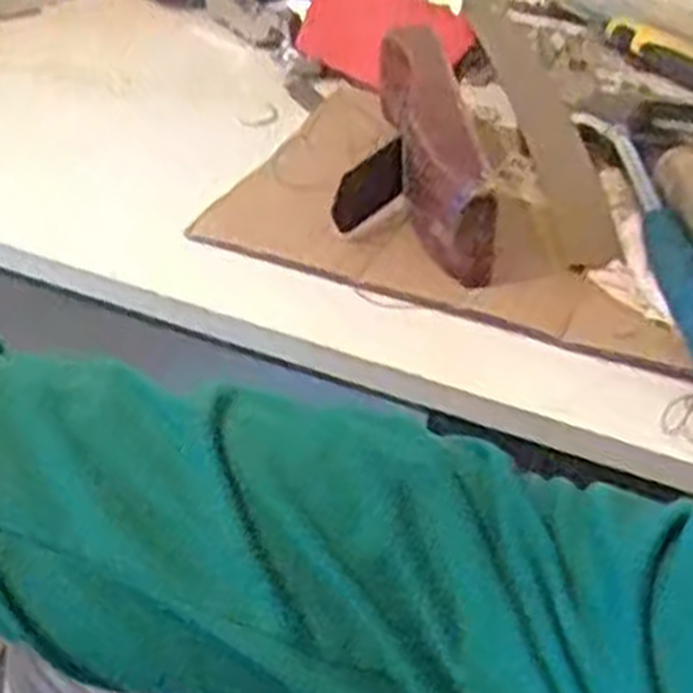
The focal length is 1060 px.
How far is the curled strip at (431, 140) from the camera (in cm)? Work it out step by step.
Edge pixels: (406, 26), (473, 287)
True span ≈ 14.0 cm
Span in pixels = √((473 − 406)² + (287 − 26)²) = 269 px
Distance from the camera = focal length × true span ÷ span in pixels = 1060 × 14.0 ÷ 269 = 55.2 cm
